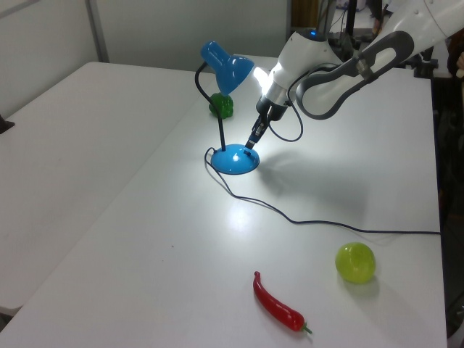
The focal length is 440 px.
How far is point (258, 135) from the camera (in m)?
1.123
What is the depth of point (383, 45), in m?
0.863
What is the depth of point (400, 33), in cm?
85.2
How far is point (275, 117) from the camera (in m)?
1.110
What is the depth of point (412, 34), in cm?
85.5
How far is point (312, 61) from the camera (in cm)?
99.8
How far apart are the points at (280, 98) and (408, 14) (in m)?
0.333
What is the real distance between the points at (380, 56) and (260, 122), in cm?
35.0
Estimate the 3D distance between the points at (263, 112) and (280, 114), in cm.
4.2
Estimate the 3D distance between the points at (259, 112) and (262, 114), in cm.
1.1
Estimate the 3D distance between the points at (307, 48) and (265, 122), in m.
0.222
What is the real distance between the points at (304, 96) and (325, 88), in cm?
4.7
